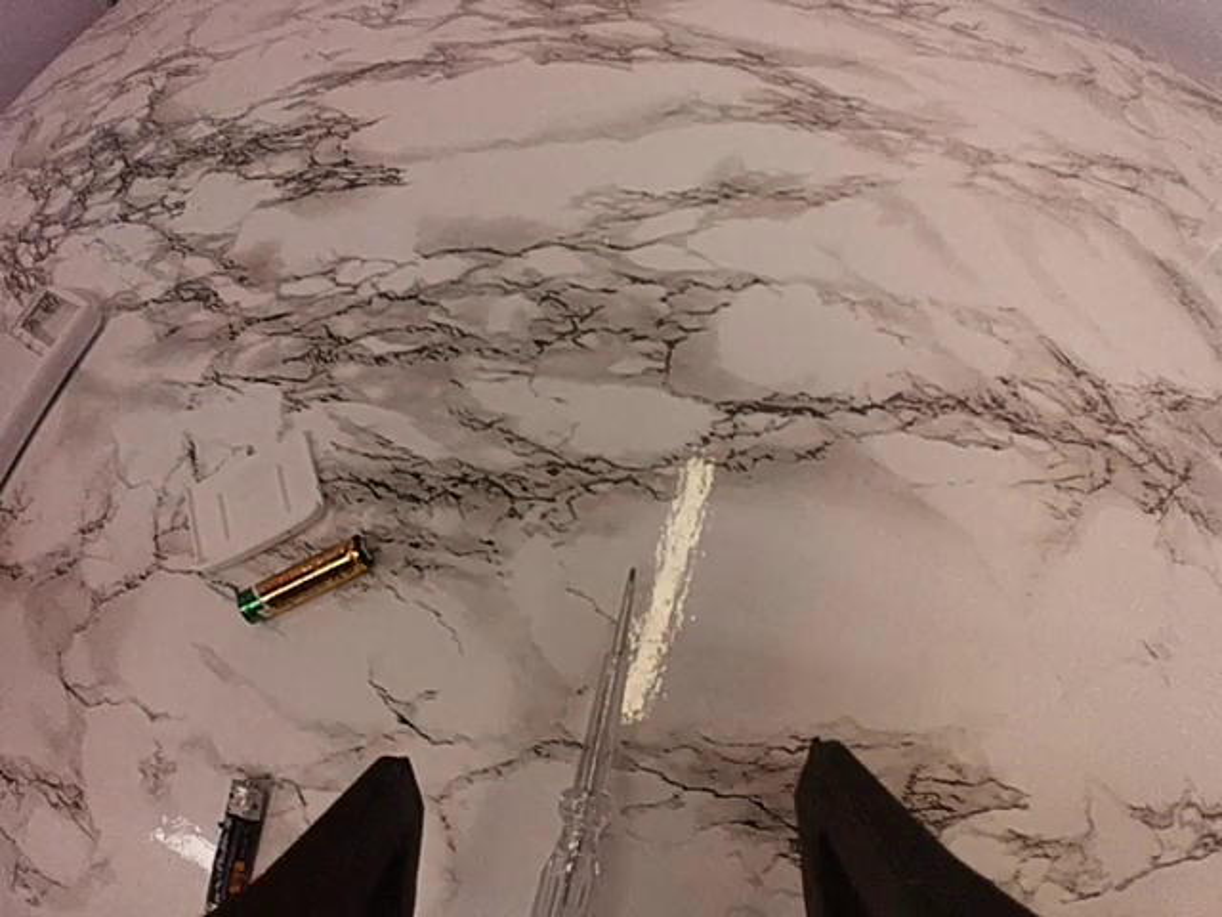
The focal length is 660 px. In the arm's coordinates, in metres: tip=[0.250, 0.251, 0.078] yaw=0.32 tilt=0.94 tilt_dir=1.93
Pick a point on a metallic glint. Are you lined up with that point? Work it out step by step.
Metallic glint: at (188, 839)
Spot straight below the gripper: (622, 777)
Gap right in the picture ~ -0.127 m
Gap up in the picture ~ -0.031 m
Picture right, in the arm's axes = (cos(yaw), sin(yaw)) = (cos(0.32), sin(0.32)) = (0.949, 0.315)
Picture up, in the arm's axes = (-sin(yaw), cos(yaw)) = (-0.315, 0.949)
Move = gap right * picture right + gap up * picture up = -0.127 * (0.949, 0.315) + (-0.031) * (-0.315, 0.949) = (-0.111, -0.069) m
New position = tip + move = (0.250, 0.251) + (-0.111, -0.069) = (0.139, 0.182) m
Length of the move = sqrt((-0.111)**2 + (-0.069)**2) = 0.131 m
Lined up (within 0.02 m)? 0.131 >= 0.02, so no
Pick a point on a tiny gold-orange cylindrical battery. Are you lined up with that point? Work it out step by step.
Tiny gold-orange cylindrical battery: at (306, 581)
Spot straight below the gripper: (622, 777)
Gap right in the picture ~ -0.087 m
Gap up in the picture ~ 0.050 m
Picture right, in the arm's axes = (cos(yaw), sin(yaw)) = (cos(0.32), sin(0.32)) = (0.949, 0.315)
Picture up, in the arm's axes = (-sin(yaw), cos(yaw)) = (-0.315, 0.949)
Move = gap right * picture right + gap up * picture up = -0.087 * (0.949, 0.315) + 0.050 * (-0.315, 0.949) = (-0.098, 0.020) m
New position = tip + move = (0.250, 0.251) + (-0.098, 0.020) = (0.152, 0.271) m
Length of the move = sqrt((-0.098)**2 + 0.020**2) = 0.100 m
Lined up (within 0.02 m)? 0.100 >= 0.02, so no
